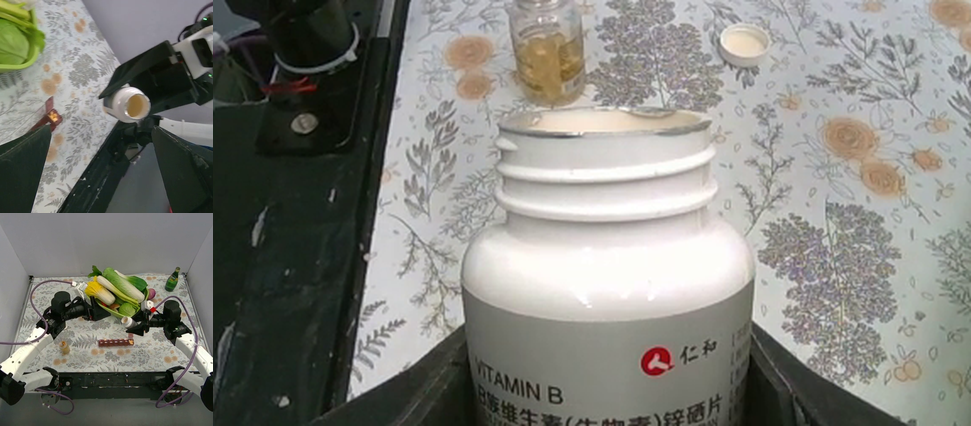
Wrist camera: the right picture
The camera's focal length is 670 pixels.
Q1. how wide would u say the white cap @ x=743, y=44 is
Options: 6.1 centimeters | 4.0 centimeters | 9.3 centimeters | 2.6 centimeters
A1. 4.0 centimeters

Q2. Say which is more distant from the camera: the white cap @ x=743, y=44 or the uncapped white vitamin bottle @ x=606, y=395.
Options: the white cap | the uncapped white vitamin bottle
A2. the white cap

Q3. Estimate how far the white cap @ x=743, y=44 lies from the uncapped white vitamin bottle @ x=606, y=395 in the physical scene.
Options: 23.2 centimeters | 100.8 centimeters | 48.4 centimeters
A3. 48.4 centimeters

